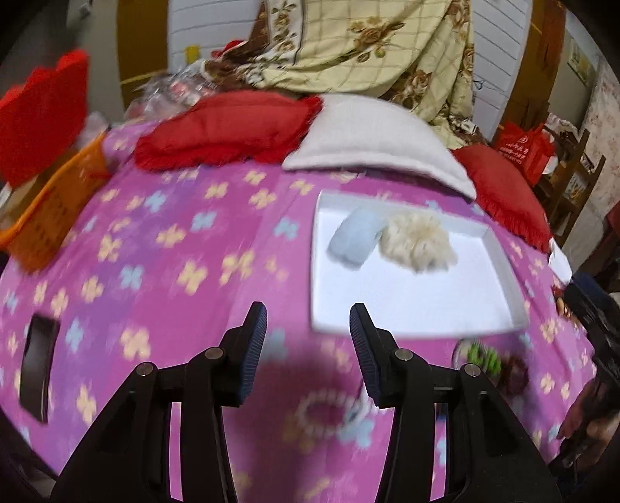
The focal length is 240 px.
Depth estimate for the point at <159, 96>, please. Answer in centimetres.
53.1 cm

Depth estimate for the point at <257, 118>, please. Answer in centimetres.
42.3 cm

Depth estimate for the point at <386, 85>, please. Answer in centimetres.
68.1 cm

